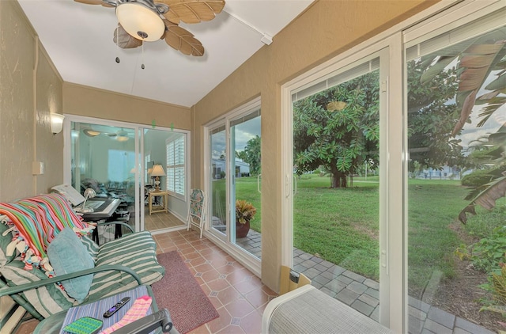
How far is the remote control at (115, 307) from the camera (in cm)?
109.3
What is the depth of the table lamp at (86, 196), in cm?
241.2
